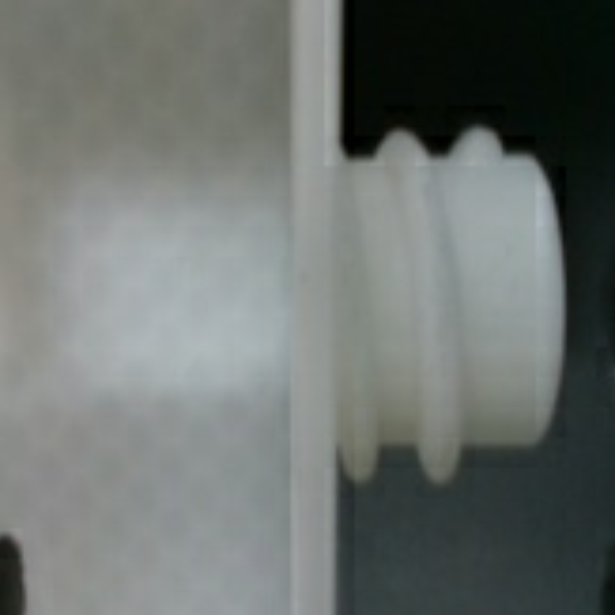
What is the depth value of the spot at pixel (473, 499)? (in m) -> 0.112 metres.
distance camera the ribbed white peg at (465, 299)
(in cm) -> 6.9 centimetres.
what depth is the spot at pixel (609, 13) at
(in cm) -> 9.8 centimetres.
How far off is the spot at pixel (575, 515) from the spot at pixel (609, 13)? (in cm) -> 5.0 centimetres.
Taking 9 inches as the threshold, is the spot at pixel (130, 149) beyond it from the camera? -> No.
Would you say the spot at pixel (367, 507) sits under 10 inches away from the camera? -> Yes.
